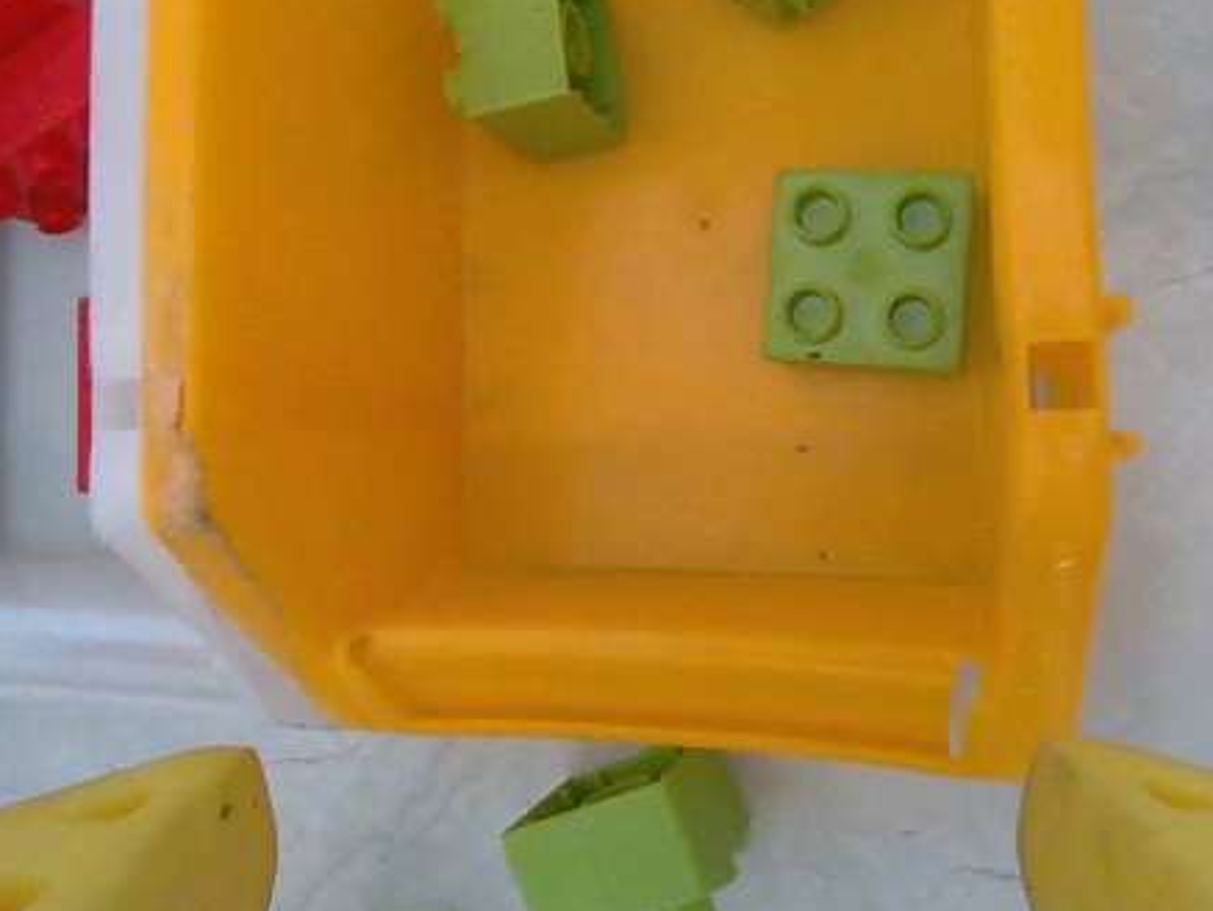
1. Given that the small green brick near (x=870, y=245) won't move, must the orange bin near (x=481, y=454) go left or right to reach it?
Right.
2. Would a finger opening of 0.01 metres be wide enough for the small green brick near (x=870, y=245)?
Nope.
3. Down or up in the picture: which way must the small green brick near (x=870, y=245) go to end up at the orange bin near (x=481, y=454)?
Down.
